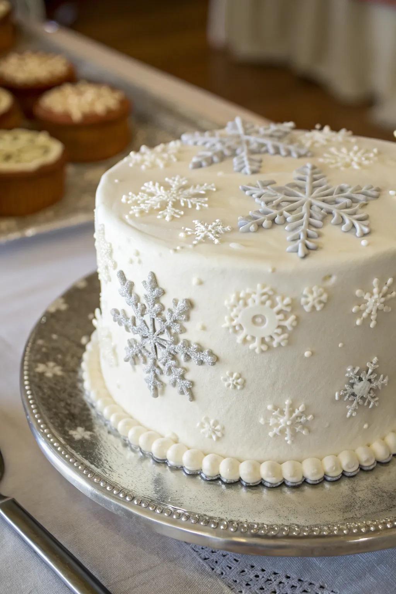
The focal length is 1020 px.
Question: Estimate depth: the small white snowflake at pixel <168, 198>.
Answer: 53.5 centimetres

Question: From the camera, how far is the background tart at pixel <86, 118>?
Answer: 95.4 centimetres

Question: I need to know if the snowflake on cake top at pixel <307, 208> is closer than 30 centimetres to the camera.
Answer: no

